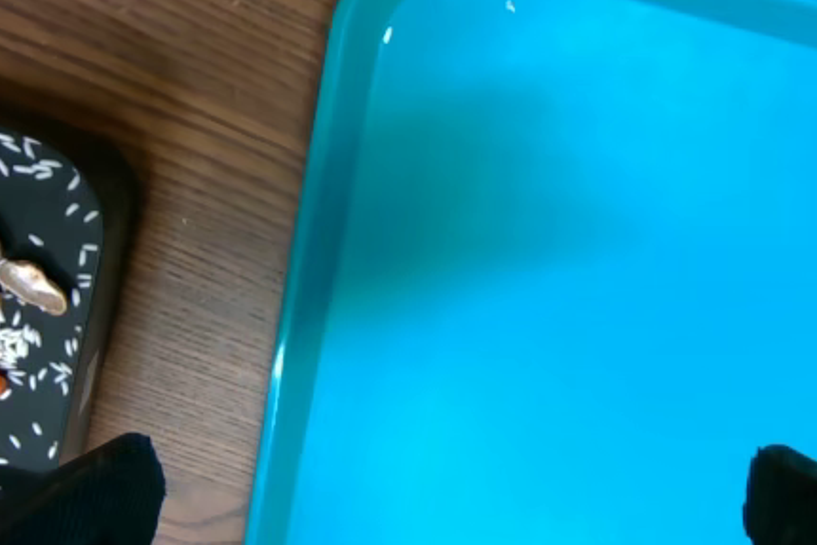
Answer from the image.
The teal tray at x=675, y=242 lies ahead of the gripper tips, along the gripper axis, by 14.6 cm.
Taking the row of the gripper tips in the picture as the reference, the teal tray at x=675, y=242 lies above it.
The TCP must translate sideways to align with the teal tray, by 8.5 cm right.
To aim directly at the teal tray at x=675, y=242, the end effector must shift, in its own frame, down.
